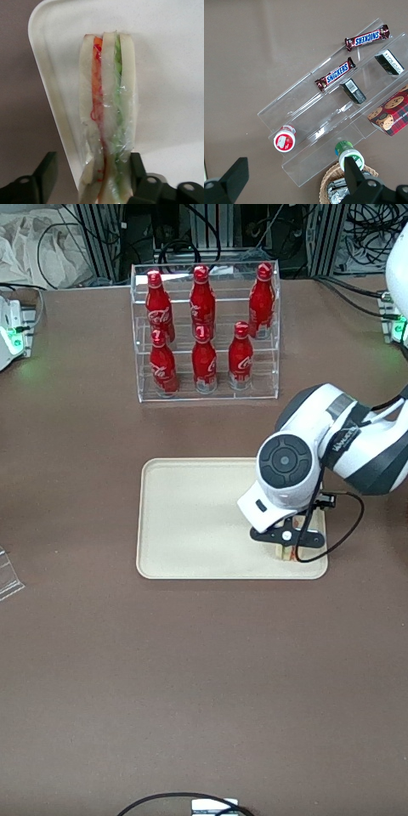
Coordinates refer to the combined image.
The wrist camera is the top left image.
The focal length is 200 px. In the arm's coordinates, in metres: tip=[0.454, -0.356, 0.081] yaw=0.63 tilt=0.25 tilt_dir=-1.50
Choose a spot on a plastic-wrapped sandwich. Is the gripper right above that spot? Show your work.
Plastic-wrapped sandwich: pixel (108, 120)
Where the gripper would land: (94, 160)
Gap right in the image ≈ 0.012 m
Gap up in the image ≈ 0.037 m
Image right, in the arm's axes = (cos(yaw), sin(yaw)) = (cos(0.63), sin(0.63)) = (0.808, 0.589)
Image up, in the arm's axes = (-sin(yaw), cos(yaw)) = (-0.589, 0.808)
Move = gap right × image right + gap up × image up = 0.012 × (0.808, 0.589) + 0.037 × (-0.589, 0.808) = (-0.012, 0.037) m
New position = tip + move = (0.454, -0.356) + (-0.012, 0.037) = (0.442, -0.319) m
Length of the move = √((-0.012)² + 0.037²) = 0.039 m
Lined up (within 0.02 m)? 0.039 ≥ 0.02, so no
